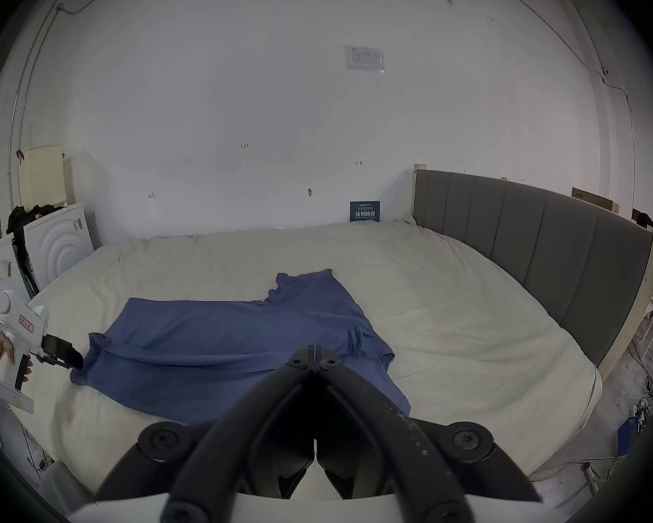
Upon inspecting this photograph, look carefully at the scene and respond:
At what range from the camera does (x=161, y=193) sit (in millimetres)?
1011

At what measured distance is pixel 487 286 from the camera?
493 mm

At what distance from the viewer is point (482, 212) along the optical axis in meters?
0.615

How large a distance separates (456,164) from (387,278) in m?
1.097

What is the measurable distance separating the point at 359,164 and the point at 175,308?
107.7 cm

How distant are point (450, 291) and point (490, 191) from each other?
370 mm

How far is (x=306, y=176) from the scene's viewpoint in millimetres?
1105

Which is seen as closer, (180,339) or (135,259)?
(180,339)

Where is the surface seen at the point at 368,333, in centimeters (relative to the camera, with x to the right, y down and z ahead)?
(8.1, 13.9, 40.6)

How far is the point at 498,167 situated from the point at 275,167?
1.557 meters

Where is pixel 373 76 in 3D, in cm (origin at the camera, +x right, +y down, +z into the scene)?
(27.0, -101.4, 90.5)

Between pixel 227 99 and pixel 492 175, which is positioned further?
pixel 492 175

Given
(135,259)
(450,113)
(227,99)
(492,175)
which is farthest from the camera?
(492,175)

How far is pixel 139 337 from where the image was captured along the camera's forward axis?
355 mm

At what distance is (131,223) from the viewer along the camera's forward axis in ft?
3.424

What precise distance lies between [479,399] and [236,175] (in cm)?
128.0

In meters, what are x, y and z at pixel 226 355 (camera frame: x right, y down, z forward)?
(-0.185, 0.177, 0.356)

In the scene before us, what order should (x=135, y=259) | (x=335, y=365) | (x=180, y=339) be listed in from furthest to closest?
1. (x=135, y=259)
2. (x=180, y=339)
3. (x=335, y=365)

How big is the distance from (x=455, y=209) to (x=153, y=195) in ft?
5.214

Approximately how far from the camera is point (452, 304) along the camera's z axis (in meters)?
0.469

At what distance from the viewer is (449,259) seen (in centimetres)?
67.1

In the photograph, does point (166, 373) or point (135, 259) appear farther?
point (135, 259)

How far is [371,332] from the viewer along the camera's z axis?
1.339 ft
